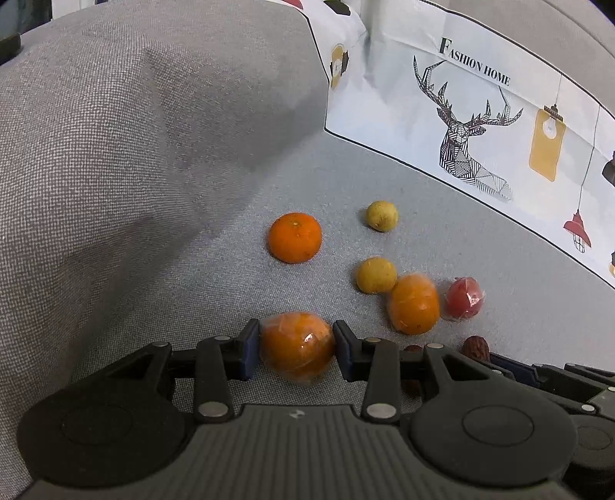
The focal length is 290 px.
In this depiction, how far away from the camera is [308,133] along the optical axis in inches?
10.95

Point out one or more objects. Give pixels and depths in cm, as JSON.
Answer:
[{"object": "grey cushion", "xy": [134, 134], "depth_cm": 9.8}, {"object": "wrapped red fruit", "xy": [463, 298], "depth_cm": 18.1}]

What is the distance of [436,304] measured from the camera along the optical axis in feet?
0.561

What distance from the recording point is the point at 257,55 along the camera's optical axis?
16.1 centimetres

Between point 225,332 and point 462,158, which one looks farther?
point 462,158

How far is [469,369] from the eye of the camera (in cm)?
7.2

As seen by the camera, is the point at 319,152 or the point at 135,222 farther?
the point at 319,152

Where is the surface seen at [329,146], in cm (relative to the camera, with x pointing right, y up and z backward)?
(3.3, 12.2, -29.7)

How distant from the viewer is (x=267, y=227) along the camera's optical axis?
222mm

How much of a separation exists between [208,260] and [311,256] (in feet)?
0.240

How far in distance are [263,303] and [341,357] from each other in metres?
0.082

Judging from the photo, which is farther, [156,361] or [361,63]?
[361,63]

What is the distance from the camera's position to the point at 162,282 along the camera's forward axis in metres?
0.171

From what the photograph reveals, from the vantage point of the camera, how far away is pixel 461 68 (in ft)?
1.014

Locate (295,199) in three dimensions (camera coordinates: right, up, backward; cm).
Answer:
(-0.3, 5.1, -24.5)

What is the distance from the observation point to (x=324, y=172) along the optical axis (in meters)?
0.272

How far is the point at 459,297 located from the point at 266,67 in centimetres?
21.4

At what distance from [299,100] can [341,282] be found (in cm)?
15.4
